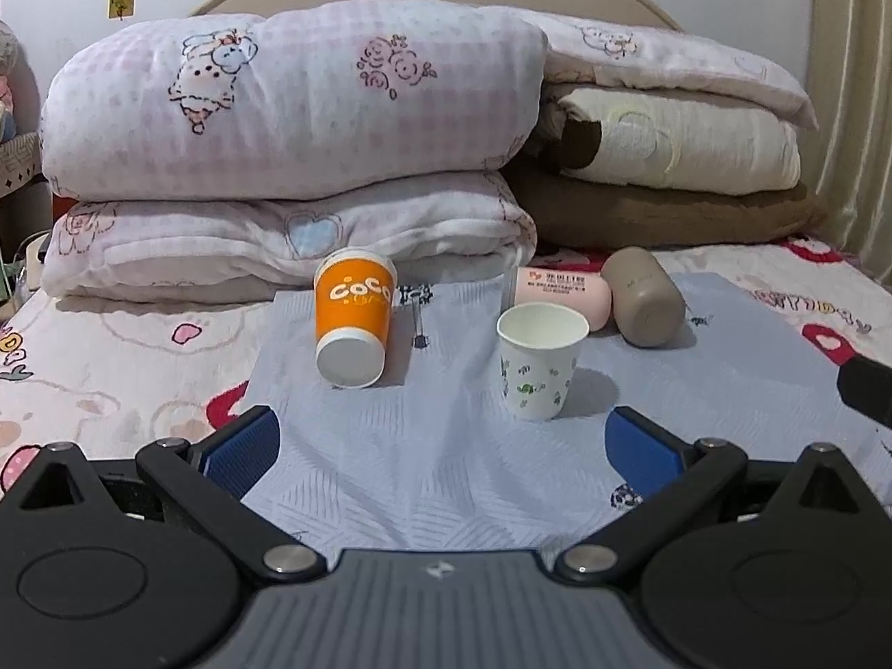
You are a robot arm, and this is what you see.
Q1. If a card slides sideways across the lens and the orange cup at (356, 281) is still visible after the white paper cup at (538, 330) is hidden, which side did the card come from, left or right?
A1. Right

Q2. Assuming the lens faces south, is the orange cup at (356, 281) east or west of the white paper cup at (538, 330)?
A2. East

